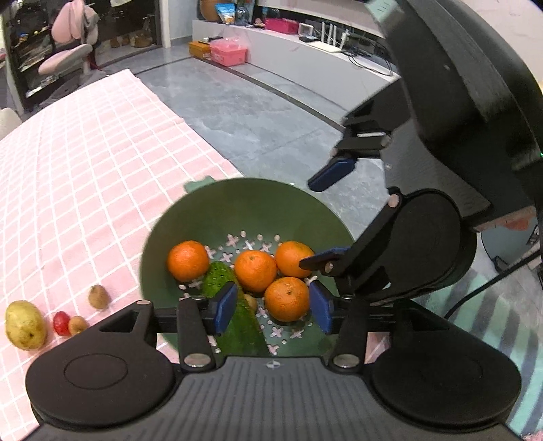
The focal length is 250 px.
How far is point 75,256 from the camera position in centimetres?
26.7

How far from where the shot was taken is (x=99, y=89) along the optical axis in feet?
1.87

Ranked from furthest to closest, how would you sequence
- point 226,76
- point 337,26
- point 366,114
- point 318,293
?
1. point 226,76
2. point 337,26
3. point 366,114
4. point 318,293

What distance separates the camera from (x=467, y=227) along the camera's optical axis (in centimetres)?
8.0

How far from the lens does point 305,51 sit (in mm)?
1288

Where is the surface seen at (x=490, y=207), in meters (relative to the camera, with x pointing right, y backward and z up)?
(0.076, -0.065, 0.007)

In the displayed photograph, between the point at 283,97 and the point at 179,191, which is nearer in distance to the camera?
the point at 179,191

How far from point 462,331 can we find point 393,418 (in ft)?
0.15

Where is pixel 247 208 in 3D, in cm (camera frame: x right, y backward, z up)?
(-3.0, -28.8, 2.2)

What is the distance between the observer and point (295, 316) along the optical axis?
0.773 ft

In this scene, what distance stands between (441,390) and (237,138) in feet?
3.81

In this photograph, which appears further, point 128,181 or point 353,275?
point 128,181

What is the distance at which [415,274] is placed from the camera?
0.322ft

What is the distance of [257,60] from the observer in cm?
162.1

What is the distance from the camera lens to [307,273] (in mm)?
265

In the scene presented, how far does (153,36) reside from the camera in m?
2.10

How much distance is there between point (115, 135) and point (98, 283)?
32.6 cm

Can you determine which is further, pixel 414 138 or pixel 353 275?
pixel 353 275

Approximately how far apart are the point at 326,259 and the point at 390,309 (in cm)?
8.0

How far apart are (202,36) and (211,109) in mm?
1420

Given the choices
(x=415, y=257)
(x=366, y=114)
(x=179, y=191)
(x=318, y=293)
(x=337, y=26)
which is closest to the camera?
(x=415, y=257)

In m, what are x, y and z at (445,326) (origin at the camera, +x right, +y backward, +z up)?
(0.060, -0.068, -0.035)

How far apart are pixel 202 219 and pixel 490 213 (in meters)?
0.26
